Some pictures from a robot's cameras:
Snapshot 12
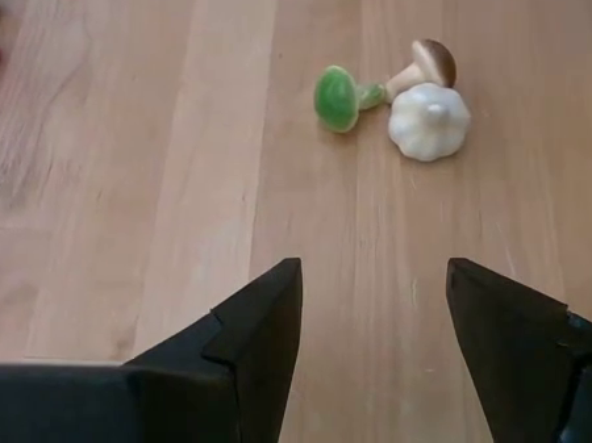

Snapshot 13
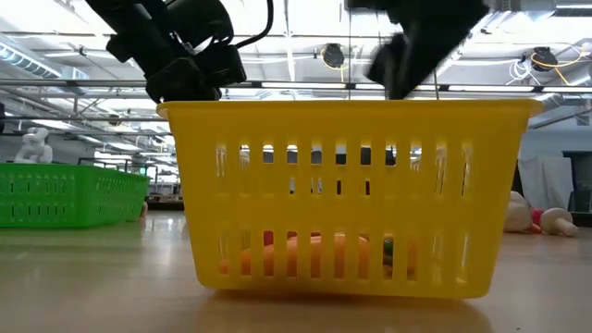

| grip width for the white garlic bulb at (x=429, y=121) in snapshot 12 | 1.4in. |
